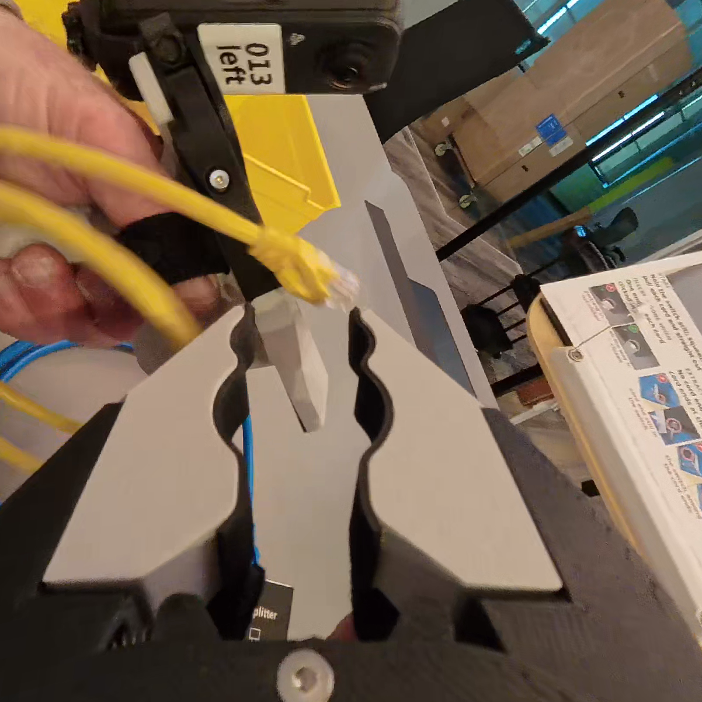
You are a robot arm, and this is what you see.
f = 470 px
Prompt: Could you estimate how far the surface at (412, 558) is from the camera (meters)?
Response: It's roughly 0.068 m from the lens.

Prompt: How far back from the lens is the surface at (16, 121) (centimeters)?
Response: Its depth is about 13.7 cm.

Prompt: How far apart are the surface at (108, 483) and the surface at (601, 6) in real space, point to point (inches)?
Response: About 177.7 in.

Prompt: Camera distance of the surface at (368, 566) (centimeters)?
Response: Close to 7.7 cm.

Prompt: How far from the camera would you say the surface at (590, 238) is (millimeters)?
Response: Somewhere near 4276 mm.

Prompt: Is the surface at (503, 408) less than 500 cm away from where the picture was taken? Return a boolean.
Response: True

